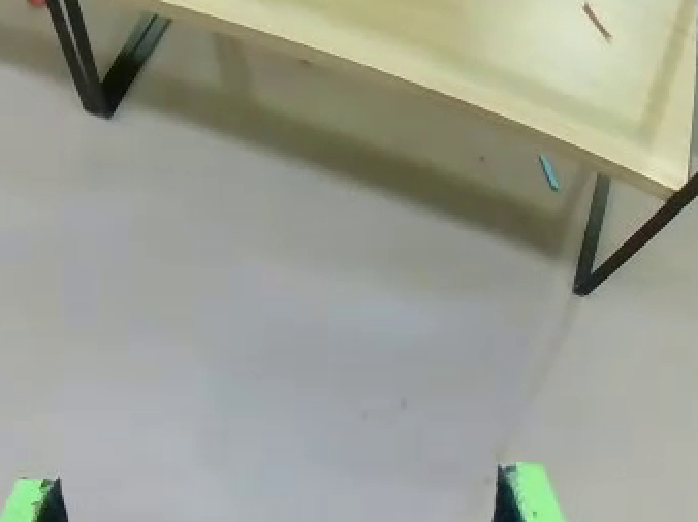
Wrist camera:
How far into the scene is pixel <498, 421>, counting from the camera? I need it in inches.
The depth is 20.1 inches.
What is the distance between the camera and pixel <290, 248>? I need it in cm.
Maybe 54.0 centimeters.
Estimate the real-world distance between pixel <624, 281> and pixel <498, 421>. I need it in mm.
Best guess: 157 millimeters.
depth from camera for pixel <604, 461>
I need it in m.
Approximately 0.510 meters.
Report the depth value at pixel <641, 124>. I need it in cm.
42.1 centimeters or so.
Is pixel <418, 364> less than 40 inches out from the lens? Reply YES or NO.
YES
